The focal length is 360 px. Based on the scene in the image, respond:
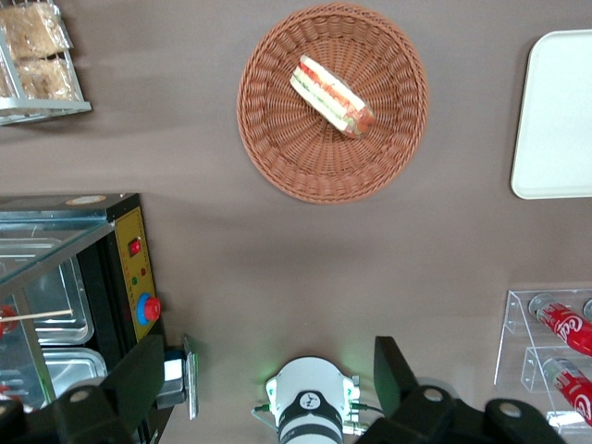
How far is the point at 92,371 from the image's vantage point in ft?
2.107

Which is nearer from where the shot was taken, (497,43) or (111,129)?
(497,43)

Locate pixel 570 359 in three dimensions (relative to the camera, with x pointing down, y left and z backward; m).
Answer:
(0.257, -0.527, -0.693)

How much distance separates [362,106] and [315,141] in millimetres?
142

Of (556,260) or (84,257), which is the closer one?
(84,257)

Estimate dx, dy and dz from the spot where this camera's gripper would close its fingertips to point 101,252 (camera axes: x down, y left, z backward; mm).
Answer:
(-14, 290, -383)

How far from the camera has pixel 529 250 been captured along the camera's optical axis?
0.675 meters

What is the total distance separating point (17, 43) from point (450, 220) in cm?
76.2

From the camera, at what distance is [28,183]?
0.657 meters

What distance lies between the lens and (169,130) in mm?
622

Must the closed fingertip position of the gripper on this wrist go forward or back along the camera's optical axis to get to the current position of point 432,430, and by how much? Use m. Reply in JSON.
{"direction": "back", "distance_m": 0.075}

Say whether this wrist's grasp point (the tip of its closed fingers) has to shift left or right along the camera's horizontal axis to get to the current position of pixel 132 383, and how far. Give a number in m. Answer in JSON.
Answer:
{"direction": "left", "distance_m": 0.044}

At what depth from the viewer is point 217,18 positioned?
0.566 meters

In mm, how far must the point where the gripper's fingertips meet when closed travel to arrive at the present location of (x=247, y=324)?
602

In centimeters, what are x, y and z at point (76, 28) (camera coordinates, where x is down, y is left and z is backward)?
(-32.0, 35.8, -57.5)

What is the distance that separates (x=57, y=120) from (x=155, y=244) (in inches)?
10.69

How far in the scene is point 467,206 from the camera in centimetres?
65.2

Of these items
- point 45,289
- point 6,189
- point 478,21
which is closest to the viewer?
point 478,21

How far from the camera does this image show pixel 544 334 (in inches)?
28.49

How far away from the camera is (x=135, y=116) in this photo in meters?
0.616

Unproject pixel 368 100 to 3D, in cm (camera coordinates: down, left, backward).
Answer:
(-20.5, -11.4, -58.0)

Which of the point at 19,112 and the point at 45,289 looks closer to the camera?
the point at 19,112

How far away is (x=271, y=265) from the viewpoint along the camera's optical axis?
2.284 ft

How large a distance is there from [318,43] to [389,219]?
32.3 centimetres

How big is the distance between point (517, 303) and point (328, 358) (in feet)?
1.298

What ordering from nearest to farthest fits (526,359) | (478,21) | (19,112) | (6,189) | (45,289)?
(19,112)
(478,21)
(45,289)
(6,189)
(526,359)

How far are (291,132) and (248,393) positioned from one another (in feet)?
1.875
